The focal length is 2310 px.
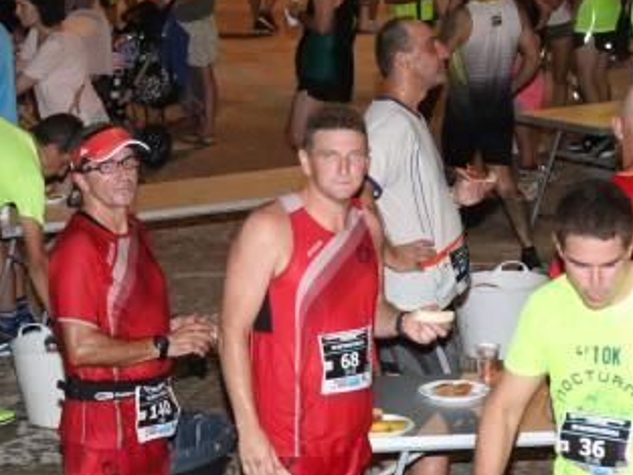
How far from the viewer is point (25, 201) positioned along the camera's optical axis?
29.0 feet

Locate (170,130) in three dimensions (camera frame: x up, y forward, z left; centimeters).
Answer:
(75, 1624, 102)

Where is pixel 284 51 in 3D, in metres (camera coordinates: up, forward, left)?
(1.60, 19.80, 0.28)

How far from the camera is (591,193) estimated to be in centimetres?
554

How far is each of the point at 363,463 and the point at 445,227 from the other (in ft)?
5.20

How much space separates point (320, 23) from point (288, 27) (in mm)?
7688

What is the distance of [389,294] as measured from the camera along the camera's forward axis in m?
7.92

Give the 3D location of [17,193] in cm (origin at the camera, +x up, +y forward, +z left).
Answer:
(17, 885, 114)

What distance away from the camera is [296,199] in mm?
6358

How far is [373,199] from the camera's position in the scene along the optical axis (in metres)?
7.68

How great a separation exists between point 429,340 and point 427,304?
3.62 ft

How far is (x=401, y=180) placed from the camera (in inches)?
310

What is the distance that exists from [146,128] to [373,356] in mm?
8786

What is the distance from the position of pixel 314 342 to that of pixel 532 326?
2.73 ft

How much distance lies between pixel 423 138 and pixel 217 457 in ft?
4.74

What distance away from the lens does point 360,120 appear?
643cm

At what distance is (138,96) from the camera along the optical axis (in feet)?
50.8

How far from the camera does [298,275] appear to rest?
6289 mm
